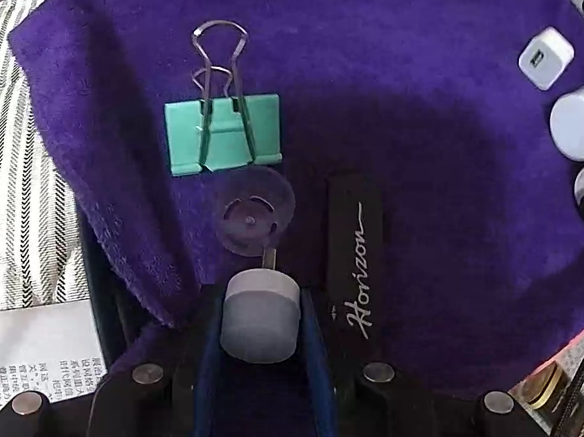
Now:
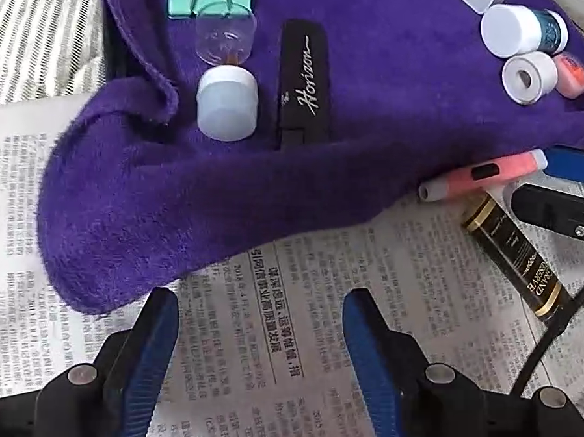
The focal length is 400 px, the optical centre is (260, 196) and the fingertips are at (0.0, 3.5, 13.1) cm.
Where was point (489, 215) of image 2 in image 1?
[554, 389]
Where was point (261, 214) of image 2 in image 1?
out of view
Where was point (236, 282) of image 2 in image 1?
out of view
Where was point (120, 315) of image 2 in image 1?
out of view
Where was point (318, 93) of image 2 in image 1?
[372, 298]
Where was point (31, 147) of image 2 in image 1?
[33, 381]
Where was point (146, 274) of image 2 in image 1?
out of view
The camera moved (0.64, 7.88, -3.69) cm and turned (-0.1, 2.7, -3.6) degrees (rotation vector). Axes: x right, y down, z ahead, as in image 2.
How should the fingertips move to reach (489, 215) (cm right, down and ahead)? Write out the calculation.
Same point in image 1: (554, 389)
Lens distortion: too large to triangulate
Estimated depth: about 16.0 cm
Right of the camera: about 10.4 cm
Down from the camera: about 0.9 cm
Offset = (right, down, depth) - fingertips = (10.4, 0.9, 16.0) - (0.0, 3.5, 13.1) = (10.4, -2.6, 2.9) cm
Between the fingers? no
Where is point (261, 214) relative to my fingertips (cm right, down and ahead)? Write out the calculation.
Same point in image 1: out of view, so can't triangulate
Estimated depth: about 13.3 cm
Right of the camera = (x - centre x) * depth / focal length = (261 - 260) * 13.3 / 400 = 0.0 cm
Down from the camera = (y - centre y) * depth / focal length = (214 - 196) * 13.3 / 400 = 0.6 cm
Offset = (right, down, depth) - fingertips = (0.0, 0.6, 13.3) - (0.0, 3.5, 13.1) = (0.0, -2.9, 0.2) cm
Between the fingers? no
